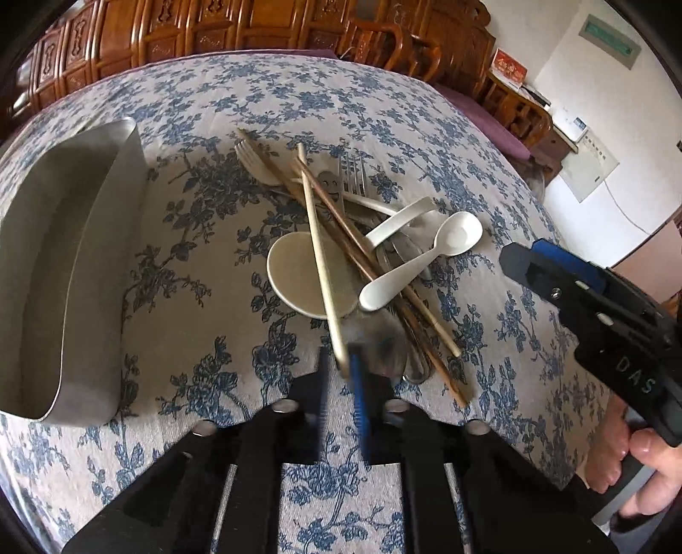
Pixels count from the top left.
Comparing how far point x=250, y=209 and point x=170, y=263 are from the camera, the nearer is point x=170, y=263.
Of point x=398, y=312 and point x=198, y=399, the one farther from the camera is point x=398, y=312.
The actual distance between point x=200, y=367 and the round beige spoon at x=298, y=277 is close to 0.071 m.
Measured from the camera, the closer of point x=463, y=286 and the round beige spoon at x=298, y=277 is the round beige spoon at x=298, y=277.
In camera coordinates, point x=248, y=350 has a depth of 0.130 m.
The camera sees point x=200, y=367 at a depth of 0.119 m.
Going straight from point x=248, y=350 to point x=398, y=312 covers 0.092 m.
